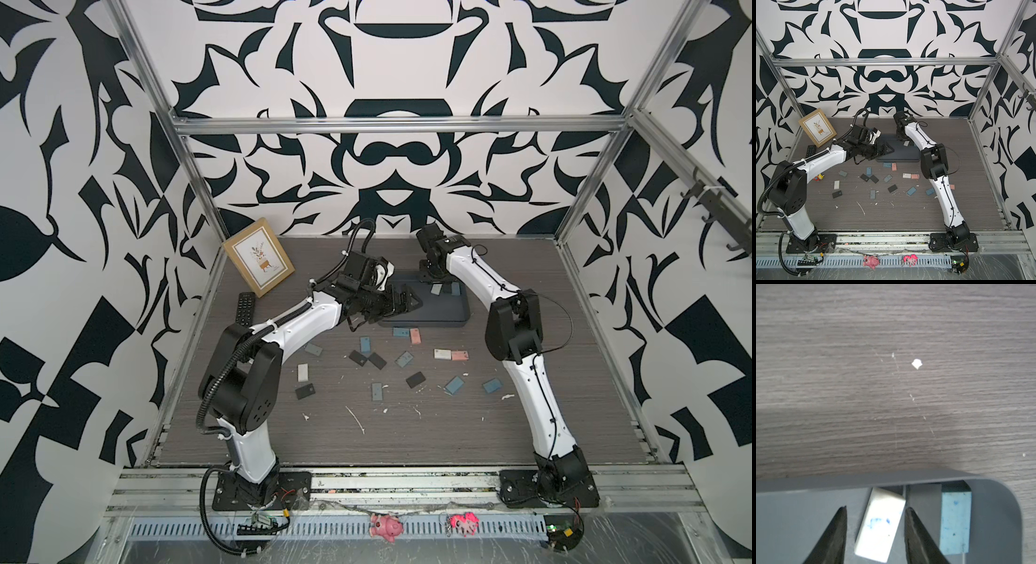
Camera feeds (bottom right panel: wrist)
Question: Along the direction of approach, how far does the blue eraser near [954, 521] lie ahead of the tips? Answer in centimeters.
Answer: 1 cm

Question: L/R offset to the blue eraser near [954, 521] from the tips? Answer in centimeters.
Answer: right: 5 cm

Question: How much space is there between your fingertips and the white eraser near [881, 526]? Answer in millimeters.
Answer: 18 mm

